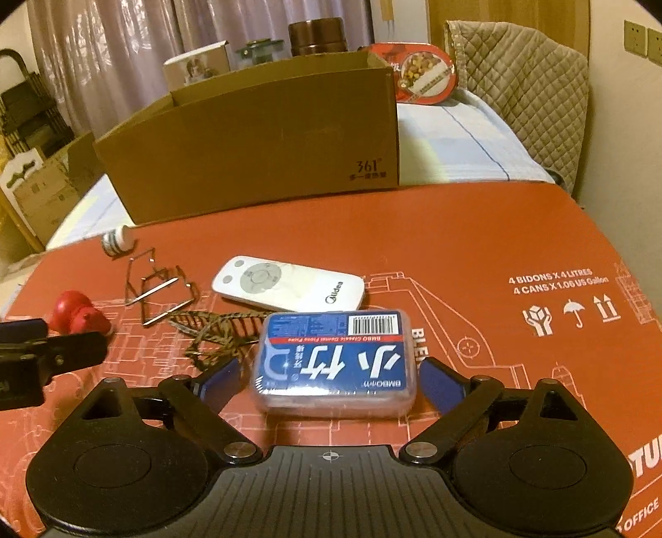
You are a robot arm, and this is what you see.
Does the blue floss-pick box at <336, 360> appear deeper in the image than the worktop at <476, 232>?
no
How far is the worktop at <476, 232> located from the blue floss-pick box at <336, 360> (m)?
0.179
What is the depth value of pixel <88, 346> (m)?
0.124
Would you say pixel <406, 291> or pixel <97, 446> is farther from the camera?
pixel <406, 291>
